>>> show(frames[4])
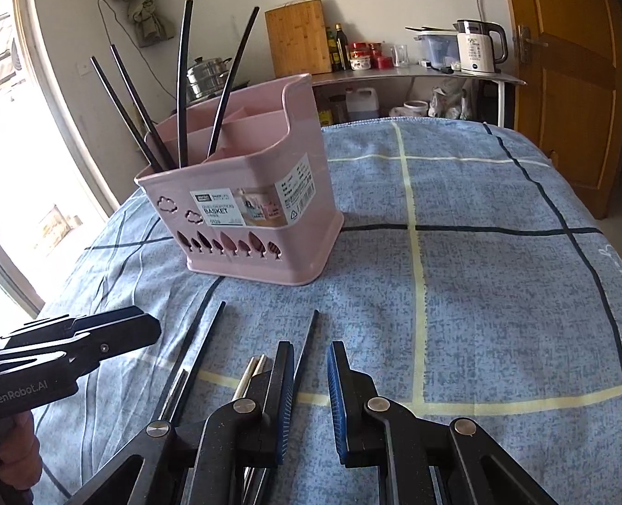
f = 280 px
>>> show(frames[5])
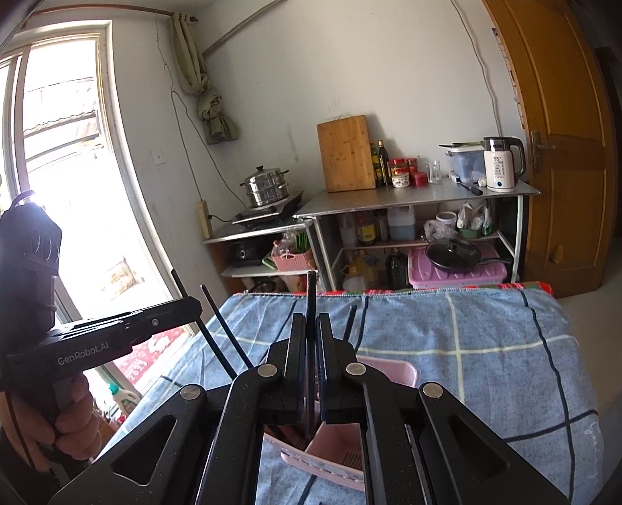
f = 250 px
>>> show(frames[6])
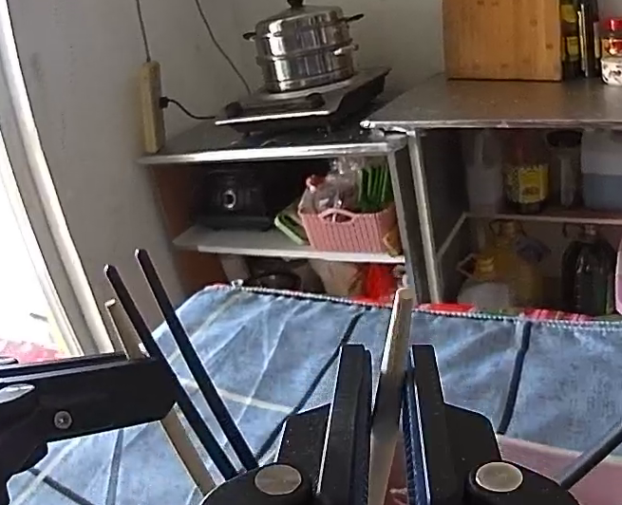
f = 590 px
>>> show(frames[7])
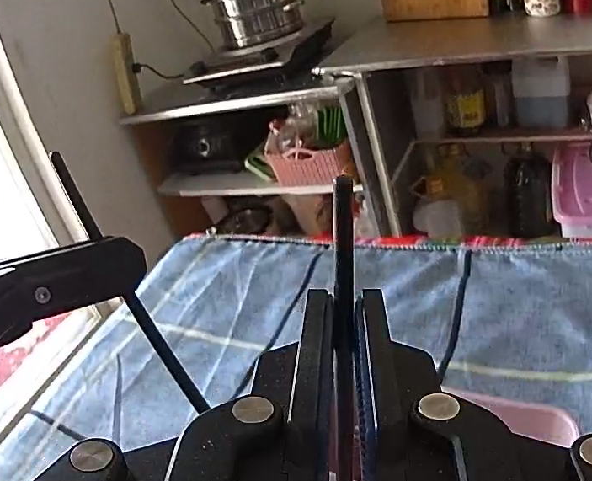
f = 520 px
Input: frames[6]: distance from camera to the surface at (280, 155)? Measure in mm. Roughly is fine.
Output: Approximately 1235 mm
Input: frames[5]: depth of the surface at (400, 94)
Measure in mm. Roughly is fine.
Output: Approximately 1120 mm
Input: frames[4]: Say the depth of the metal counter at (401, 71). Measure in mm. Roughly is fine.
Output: Approximately 942 mm
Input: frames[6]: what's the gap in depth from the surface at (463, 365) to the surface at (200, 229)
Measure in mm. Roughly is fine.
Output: Approximately 1144 mm
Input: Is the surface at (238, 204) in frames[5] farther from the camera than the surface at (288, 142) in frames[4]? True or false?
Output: True
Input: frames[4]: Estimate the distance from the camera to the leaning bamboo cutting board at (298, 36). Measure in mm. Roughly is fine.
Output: Approximately 1126 mm
